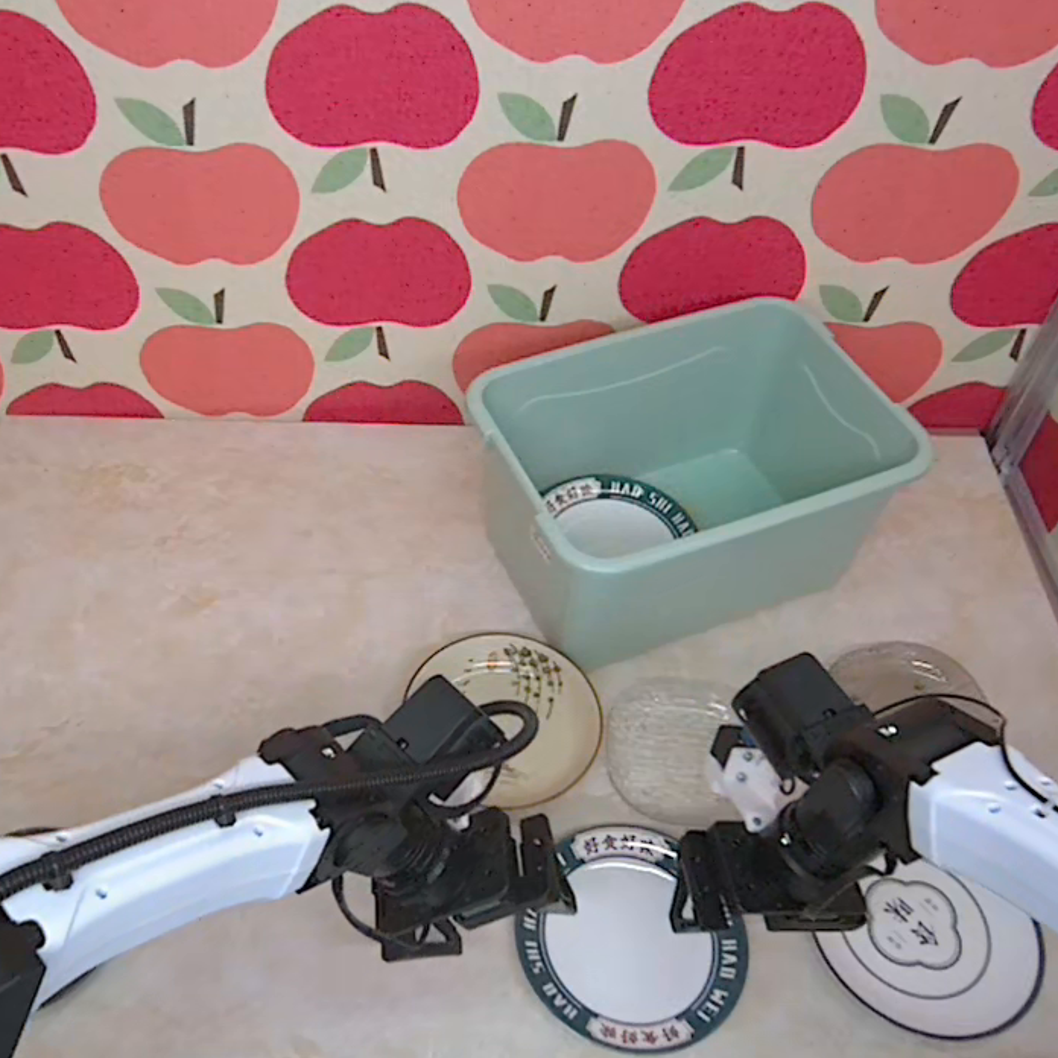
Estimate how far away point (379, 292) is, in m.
1.142
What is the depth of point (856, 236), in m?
1.094
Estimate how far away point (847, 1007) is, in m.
0.842
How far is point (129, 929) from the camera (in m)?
0.507
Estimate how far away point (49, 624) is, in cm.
106.2
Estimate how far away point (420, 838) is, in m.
0.698
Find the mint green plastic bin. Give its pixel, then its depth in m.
(695, 479), 1.154 m
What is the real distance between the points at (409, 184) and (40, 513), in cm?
50.9
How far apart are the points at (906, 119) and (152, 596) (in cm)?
83.0
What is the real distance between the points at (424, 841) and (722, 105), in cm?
70.4
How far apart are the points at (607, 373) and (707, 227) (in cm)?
17.7
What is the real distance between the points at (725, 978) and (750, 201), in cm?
69.7
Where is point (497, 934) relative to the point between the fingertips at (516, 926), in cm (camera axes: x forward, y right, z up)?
7.7, -0.8, -3.3
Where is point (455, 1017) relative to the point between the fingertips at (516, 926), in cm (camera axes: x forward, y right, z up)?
3.6, -4.3, -8.2
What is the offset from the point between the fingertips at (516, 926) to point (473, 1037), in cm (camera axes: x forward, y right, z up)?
2.4, -3.0, -9.2
